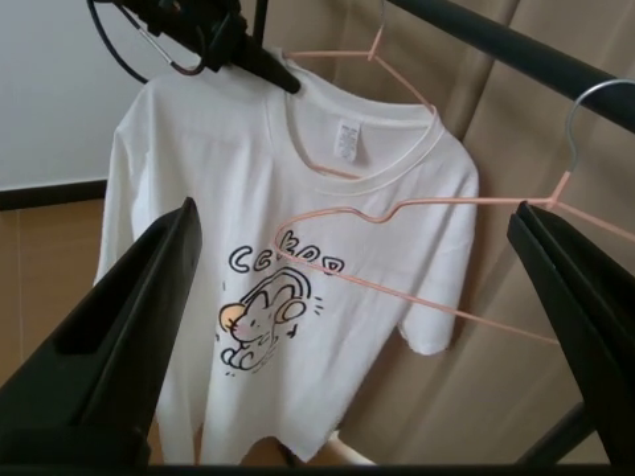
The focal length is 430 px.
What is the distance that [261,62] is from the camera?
0.509 metres

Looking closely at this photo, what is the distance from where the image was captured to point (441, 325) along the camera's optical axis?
717 mm

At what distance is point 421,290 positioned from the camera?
696 mm

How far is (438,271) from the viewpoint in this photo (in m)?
0.667

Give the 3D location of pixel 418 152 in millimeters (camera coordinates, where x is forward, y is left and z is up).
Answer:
(586, -140, 117)

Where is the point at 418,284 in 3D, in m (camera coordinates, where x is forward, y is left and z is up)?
(0.690, -0.165, -0.077)

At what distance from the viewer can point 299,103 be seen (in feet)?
1.782

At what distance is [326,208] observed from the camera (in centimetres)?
60.3

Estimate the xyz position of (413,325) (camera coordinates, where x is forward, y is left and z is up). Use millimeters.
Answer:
(737, -167, -153)

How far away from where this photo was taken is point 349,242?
63.1cm

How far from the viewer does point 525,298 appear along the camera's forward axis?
2.037 feet

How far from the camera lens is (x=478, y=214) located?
63.2 centimetres
